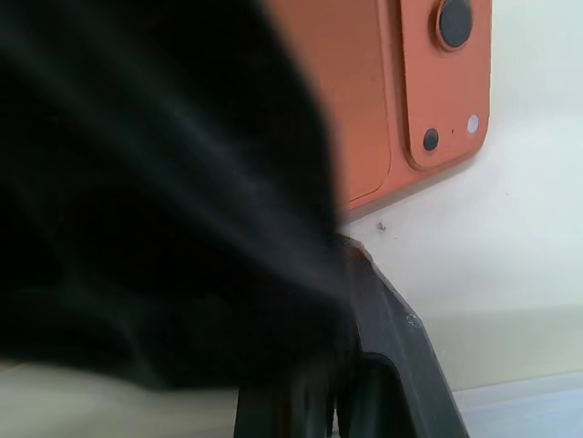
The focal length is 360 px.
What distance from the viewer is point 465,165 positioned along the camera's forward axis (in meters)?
0.141

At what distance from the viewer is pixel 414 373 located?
0.057m

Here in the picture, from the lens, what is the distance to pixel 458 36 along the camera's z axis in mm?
108

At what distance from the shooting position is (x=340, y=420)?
66 mm

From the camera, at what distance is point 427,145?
11.5 centimetres

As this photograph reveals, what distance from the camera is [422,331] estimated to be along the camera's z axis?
2.56 inches
